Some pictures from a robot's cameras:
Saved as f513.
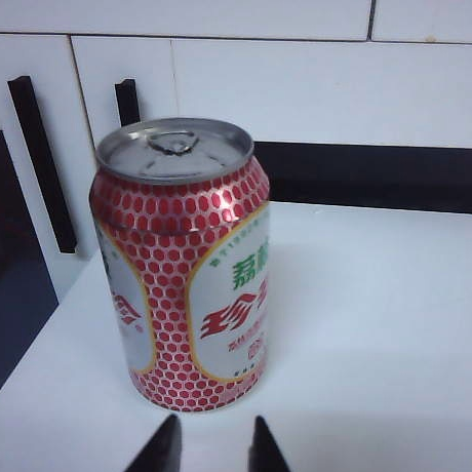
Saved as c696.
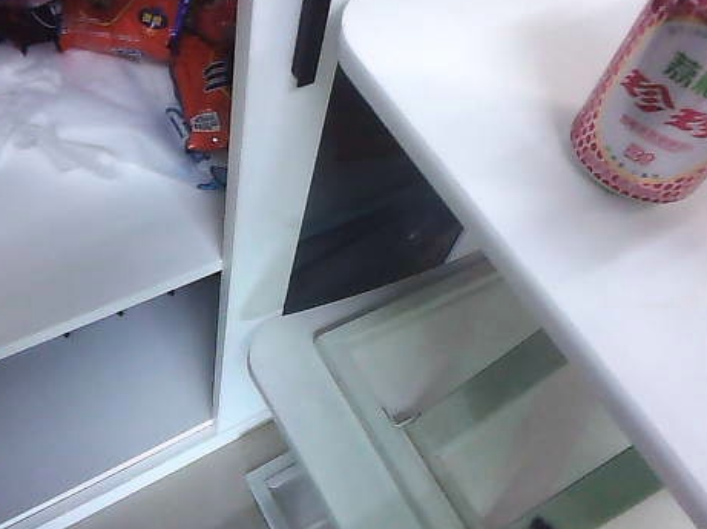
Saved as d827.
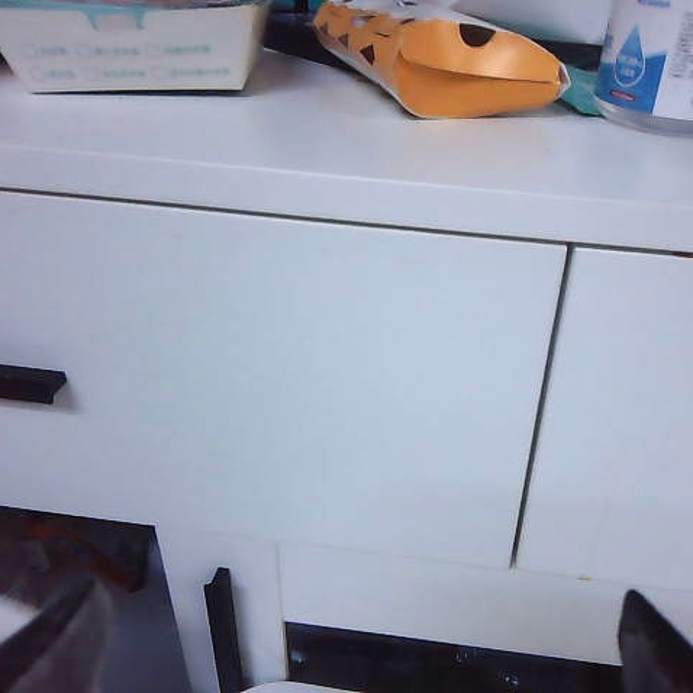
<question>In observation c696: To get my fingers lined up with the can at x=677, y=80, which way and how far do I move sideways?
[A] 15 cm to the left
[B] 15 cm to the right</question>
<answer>B</answer>
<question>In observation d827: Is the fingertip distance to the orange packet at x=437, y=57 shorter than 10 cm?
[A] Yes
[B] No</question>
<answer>B</answer>
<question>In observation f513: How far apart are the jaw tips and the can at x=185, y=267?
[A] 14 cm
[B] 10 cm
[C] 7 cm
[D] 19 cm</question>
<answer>C</answer>
